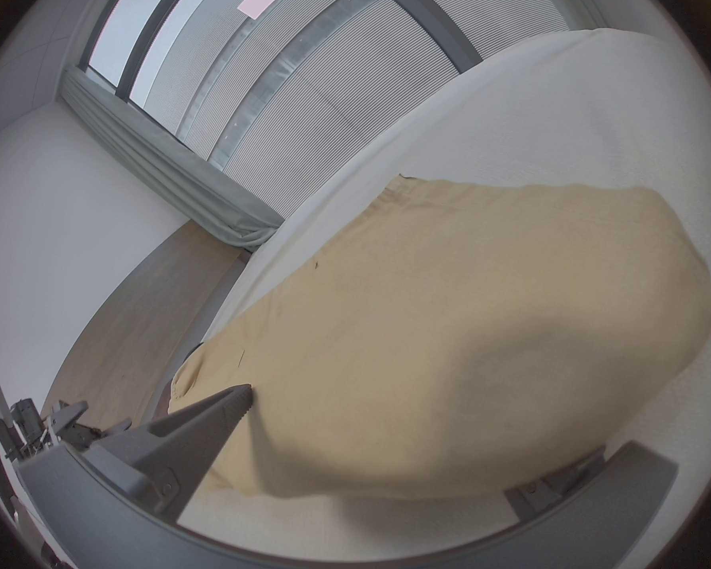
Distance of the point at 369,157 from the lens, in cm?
46.9 cm.
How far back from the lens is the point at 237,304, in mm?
498 mm.
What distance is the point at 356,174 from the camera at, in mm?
428 mm.
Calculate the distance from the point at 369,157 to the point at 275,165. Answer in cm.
72.2 cm.
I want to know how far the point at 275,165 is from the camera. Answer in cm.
94.2 cm.
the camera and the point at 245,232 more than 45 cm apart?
Yes.
